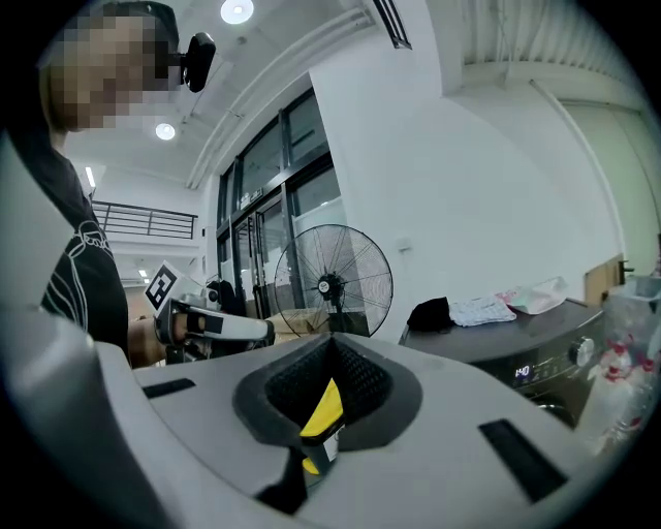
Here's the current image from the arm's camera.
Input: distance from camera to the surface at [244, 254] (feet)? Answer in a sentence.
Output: The range from the camera to the surface at [244, 254] is 8.8 feet.
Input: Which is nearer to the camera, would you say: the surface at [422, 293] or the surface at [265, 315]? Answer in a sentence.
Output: Of the surface at [422, 293] and the surface at [265, 315], nearest the camera position is the surface at [422, 293].
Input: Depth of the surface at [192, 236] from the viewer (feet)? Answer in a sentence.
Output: The distance between the camera and the surface at [192, 236] comes out to 11.1 feet.
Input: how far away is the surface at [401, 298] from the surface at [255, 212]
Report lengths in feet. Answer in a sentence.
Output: From the surface at [255, 212] to the surface at [401, 298] it is 8.4 feet.
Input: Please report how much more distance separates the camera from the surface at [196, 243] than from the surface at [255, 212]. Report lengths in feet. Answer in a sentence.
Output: Compared with the surface at [255, 212], the surface at [196, 243] is farther from the lens by 3.0 feet.
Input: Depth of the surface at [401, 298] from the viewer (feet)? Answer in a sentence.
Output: In camera coordinates, the surface at [401, 298] has a depth of 3.4 feet.
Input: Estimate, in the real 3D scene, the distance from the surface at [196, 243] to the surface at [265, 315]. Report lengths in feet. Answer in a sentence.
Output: The surface at [196, 243] and the surface at [265, 315] are 10.2 feet apart.
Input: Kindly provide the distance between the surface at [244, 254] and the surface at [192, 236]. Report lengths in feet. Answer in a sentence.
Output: The 3D distance between the surface at [244, 254] and the surface at [192, 236] comes to 7.7 feet.
